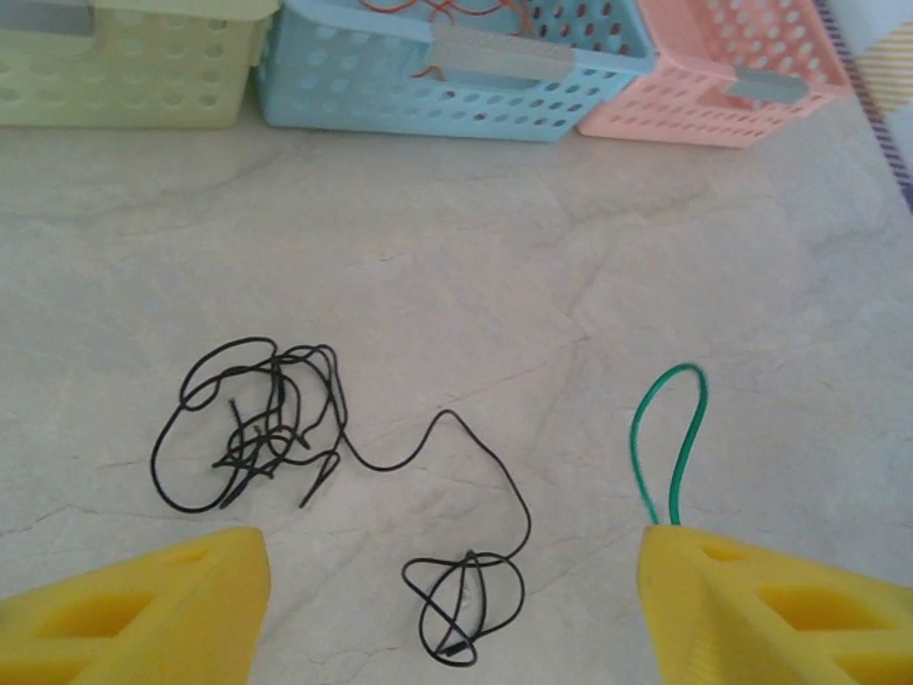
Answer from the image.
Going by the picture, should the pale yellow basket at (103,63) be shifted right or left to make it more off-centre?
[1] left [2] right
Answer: 1
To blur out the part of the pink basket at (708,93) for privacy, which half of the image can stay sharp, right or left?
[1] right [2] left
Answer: 2
